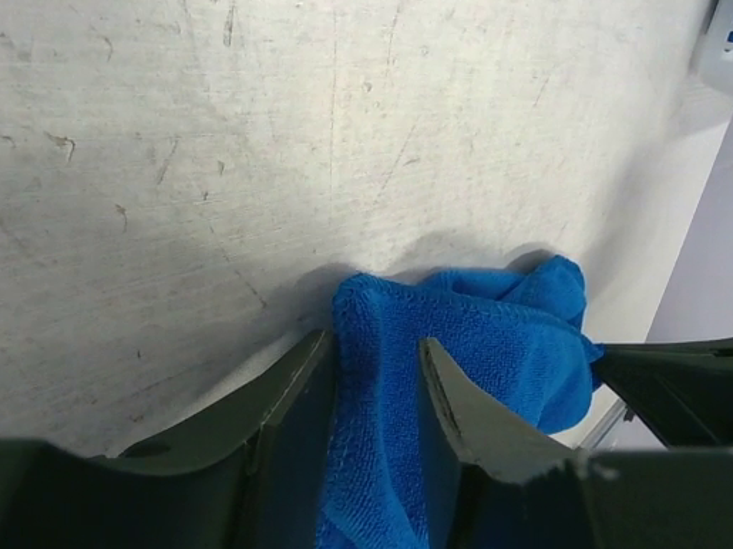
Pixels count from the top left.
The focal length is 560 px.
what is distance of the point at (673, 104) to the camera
14.3 inches.
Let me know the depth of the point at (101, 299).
4.4 inches.
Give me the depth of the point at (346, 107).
5.6 inches.
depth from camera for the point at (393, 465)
7.2 inches.
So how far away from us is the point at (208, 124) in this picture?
4.5 inches.
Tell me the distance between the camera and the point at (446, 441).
3.1 inches.
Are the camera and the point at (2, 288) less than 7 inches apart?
Yep.
